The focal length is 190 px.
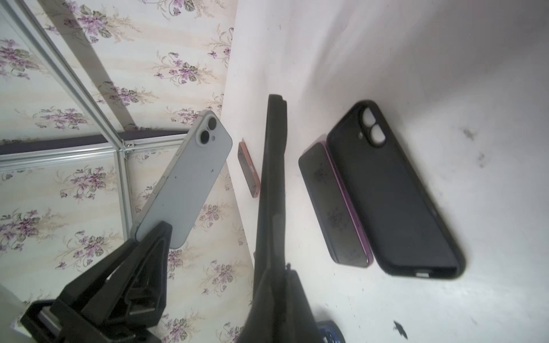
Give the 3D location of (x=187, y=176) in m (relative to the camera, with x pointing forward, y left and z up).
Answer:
(0.212, 0.100, -0.007)

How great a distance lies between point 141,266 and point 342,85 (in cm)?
25.1

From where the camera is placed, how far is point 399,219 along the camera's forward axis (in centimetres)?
17.1

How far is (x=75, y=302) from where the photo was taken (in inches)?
5.83

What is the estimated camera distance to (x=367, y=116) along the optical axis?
18.4 cm

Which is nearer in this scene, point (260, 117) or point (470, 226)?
point (470, 226)

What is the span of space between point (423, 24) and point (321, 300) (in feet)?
1.191

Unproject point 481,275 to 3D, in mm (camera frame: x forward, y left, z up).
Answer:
(130, -138, -68)

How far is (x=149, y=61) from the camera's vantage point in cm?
54.5

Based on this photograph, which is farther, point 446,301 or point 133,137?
point 133,137

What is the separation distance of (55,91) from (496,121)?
90.0 cm

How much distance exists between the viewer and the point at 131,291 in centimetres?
16.5

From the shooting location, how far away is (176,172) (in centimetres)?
19.8

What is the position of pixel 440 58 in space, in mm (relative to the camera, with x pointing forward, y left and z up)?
(129, -109, 70)

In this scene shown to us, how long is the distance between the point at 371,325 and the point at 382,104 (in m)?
0.239

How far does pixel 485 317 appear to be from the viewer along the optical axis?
133 millimetres

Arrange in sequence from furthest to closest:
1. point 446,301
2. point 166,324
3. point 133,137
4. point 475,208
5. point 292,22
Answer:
point 133,137
point 166,324
point 292,22
point 446,301
point 475,208

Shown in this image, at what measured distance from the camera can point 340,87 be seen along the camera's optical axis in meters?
0.208

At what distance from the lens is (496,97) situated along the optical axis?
0.361 feet

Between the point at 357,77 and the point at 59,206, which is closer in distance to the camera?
the point at 357,77

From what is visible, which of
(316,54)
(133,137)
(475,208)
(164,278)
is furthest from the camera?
(133,137)

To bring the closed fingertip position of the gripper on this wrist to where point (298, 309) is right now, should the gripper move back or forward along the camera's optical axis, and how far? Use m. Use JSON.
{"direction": "back", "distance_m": 0.027}

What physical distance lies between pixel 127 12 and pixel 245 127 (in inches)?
13.58

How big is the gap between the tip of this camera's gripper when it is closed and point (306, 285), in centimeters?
32.2

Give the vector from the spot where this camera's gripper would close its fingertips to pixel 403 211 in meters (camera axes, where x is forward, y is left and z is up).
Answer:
(0.072, -0.109, 0.017)

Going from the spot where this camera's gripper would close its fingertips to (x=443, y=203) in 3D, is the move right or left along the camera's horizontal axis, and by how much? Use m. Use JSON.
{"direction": "right", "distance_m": 0.123}

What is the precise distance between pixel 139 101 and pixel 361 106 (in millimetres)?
764
